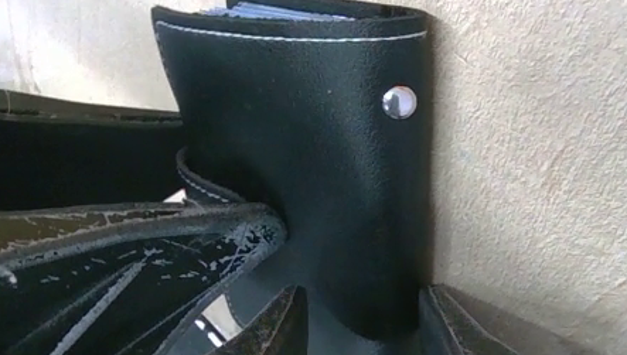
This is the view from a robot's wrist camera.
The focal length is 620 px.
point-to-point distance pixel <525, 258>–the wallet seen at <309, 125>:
2.1 in
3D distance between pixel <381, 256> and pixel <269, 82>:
1.8 in
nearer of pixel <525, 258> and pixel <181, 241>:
Pixel <525, 258>
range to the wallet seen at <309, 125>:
5.4 in
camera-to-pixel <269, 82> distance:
5.5 in
